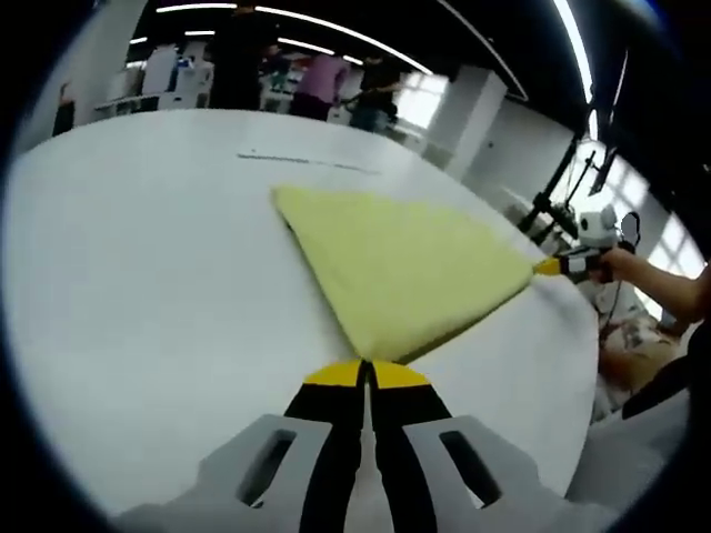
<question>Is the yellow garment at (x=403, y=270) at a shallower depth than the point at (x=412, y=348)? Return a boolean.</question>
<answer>False</answer>
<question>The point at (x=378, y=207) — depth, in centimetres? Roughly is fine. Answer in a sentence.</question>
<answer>From where the picture was taken, the point at (x=378, y=207) is about 31cm away.</answer>
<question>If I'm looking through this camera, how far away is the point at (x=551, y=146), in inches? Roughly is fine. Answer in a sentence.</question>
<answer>The camera is separated from the point at (x=551, y=146) by 117in.</answer>
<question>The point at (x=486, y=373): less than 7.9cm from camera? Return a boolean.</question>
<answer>False</answer>
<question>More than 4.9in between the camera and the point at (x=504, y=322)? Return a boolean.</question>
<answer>True</answer>
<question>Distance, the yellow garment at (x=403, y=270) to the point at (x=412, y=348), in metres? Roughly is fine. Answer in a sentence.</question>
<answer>The yellow garment at (x=403, y=270) and the point at (x=412, y=348) sit about 0.08m from each other.</answer>
